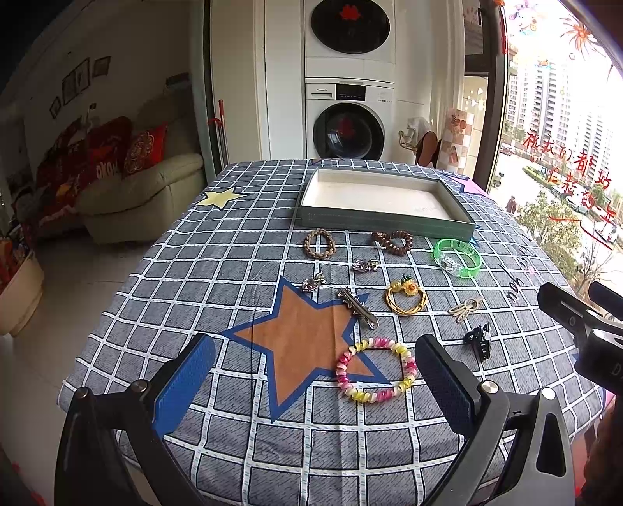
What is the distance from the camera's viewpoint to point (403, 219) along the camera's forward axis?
13.27 inches

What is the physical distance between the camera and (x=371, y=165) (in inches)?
24.68

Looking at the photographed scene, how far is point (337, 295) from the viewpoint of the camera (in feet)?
0.86

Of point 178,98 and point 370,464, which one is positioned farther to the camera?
point 178,98

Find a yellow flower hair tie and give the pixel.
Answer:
(406,298)

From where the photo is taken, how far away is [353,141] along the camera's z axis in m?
1.36

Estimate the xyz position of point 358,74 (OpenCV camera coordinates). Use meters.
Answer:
(0.279, -1.221, 1.150)

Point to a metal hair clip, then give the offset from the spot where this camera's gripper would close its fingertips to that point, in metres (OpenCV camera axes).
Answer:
(357,308), offset (0.044, 0.008, 0.108)

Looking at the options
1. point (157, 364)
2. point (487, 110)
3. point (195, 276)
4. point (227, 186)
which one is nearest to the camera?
point (157, 364)

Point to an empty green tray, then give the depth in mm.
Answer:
(386, 224), 347 mm

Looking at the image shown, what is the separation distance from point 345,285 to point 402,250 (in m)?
0.10

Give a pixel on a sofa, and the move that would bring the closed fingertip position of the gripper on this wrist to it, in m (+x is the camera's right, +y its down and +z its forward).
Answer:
(136, 195), offset (-0.929, -0.407, 0.838)

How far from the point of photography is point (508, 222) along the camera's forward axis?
410 millimetres

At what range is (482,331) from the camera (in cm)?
19.3

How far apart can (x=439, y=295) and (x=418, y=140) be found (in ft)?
4.63

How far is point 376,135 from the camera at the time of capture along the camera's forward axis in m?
1.25

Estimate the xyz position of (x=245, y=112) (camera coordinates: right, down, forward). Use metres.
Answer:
(-0.379, -0.851, 1.093)

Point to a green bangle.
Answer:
(458, 258)

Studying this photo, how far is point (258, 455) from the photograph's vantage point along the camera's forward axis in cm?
13.5

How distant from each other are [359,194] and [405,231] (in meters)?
0.15

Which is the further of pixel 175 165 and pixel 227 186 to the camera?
pixel 175 165

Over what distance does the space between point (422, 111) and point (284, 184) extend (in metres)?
1.44
